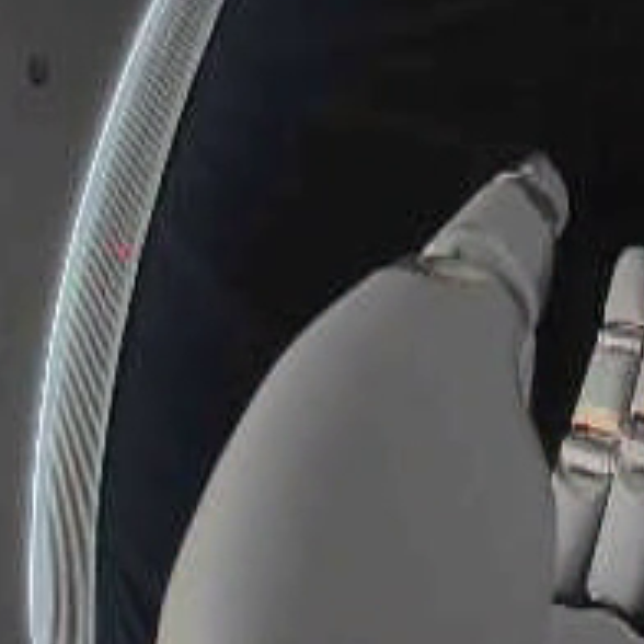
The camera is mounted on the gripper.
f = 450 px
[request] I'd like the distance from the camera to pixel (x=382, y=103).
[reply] 776mm
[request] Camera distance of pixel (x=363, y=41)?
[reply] 855mm
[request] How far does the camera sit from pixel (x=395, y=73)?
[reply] 772mm
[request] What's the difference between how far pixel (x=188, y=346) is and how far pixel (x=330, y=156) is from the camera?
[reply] 171mm
